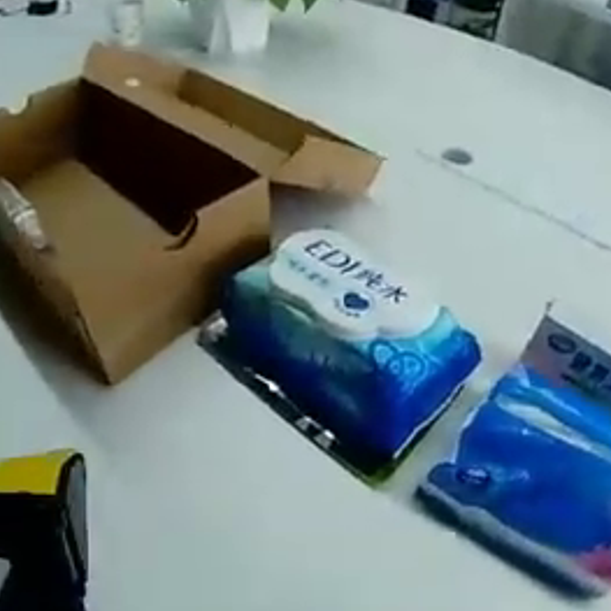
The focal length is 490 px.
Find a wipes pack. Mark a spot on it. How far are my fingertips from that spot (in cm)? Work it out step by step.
Where the fingertips would meet: at (407, 439), depth: about 12.8 cm
Wipes pack: at (361, 349), depth: about 25.4 cm
Forward = object depth - fingertip depth = 25.4 - 12.8 = 12.6 cm
Right of the fingertips: about -1.4 cm
Down from the fingertips: about 0.3 cm
Straight-line distance = sqrt(forward^2 + right^2 + down^2) = sqrt(12.6^2 + (-1.4)^2 + 0.3^2) = 12.7 cm
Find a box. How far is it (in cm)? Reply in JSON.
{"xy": [145, 161], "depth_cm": 40.2}
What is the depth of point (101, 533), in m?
0.201
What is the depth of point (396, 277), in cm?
29.5
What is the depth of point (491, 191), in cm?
52.3
